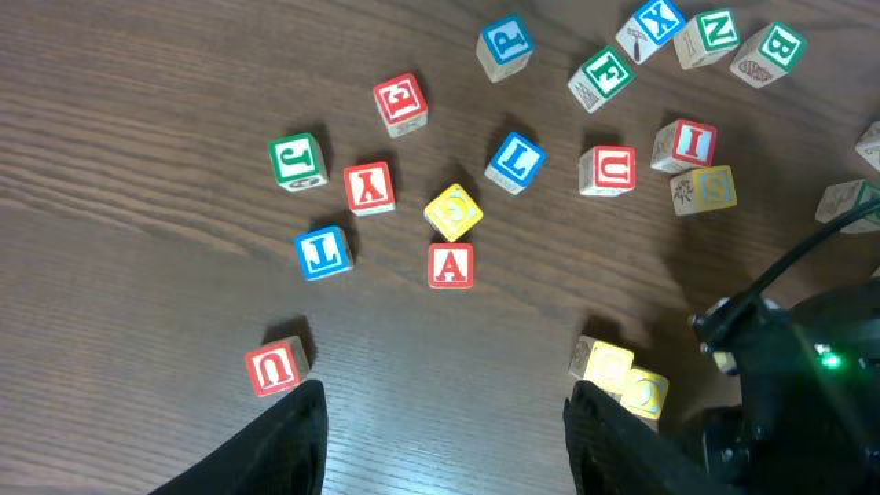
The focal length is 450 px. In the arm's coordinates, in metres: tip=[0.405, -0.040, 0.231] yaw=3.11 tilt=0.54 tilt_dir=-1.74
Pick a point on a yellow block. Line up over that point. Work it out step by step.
Yellow block: at (454, 213)
Spot straight below the gripper: (414, 317)
Error right in the picture ≈ 0.026 m
Error up in the picture ≈ 0.073 m
Picture right, in the arm's axes = (cos(yaw), sin(yaw)) = (cos(3.11), sin(3.11)) = (-1.000, 0.032)
Picture up, in the arm's axes = (-sin(yaw), cos(yaw)) = (-0.032, -1.000)
Move = error right × picture right + error up × picture up = 0.026 × (-1.000, 0.032) + 0.073 × (-0.032, -1.000) = (-0.028, -0.072) m
New position = tip + move = (0.405, -0.040) + (-0.028, -0.072) = (0.377, -0.112) m
Distance to move = √((-0.028)² + (-0.072)²) = 0.077 m
Lined up already (within 0.02 m)? 0.077 ≥ 0.02, so no
